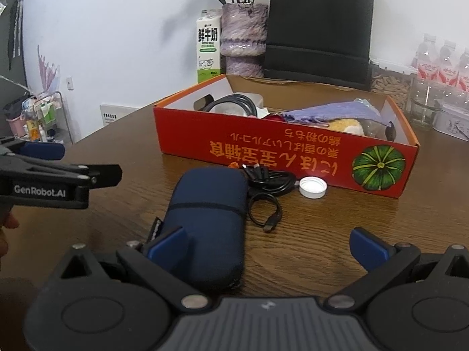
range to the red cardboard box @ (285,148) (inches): 10.9
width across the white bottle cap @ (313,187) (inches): 1.2
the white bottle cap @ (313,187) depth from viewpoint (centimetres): 26.9
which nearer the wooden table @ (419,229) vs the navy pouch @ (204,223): navy pouch
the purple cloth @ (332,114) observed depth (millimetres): 309
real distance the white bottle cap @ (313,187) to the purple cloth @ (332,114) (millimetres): 105
